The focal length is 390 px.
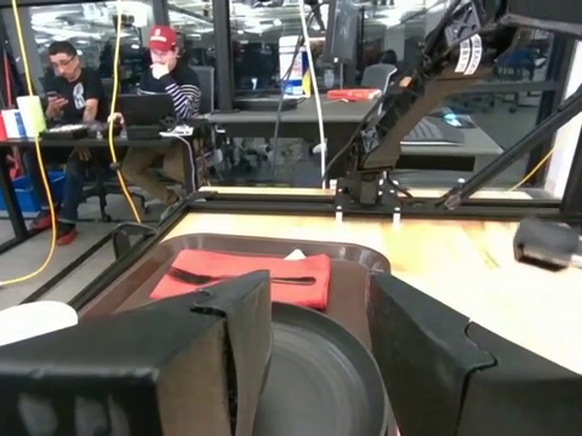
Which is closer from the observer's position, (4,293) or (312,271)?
(312,271)

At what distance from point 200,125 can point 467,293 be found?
5.770 feet

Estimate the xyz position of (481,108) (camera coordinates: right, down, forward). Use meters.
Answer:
(1.684, -0.971, 3.551)

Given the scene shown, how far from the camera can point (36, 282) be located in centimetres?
200.5

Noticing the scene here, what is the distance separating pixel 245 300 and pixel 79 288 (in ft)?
7.173

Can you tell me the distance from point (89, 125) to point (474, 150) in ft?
5.763

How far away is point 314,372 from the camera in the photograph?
370mm

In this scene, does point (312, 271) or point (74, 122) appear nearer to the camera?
point (312, 271)

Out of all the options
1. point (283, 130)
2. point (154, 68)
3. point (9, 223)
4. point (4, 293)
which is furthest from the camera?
point (9, 223)

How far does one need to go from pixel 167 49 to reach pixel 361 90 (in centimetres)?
132.7

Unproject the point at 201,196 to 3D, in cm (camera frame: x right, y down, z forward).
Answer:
(-19.1, -4.5, 83.0)

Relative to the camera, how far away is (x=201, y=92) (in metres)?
2.349

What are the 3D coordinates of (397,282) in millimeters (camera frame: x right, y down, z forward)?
(26, 16, 97)

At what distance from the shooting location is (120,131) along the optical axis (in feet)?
6.276

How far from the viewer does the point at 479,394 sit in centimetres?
6.0

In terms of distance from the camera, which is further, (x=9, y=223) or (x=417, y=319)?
(x=9, y=223)

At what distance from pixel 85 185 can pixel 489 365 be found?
3171 millimetres

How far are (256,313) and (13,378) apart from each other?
4.6cm

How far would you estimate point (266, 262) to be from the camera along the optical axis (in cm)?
56.2

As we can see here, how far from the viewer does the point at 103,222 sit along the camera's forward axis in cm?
273.7

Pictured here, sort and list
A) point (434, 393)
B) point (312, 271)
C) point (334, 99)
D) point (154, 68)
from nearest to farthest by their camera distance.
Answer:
point (434, 393), point (312, 271), point (334, 99), point (154, 68)

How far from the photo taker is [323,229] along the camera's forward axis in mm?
697

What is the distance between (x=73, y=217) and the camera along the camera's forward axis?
252.0 centimetres
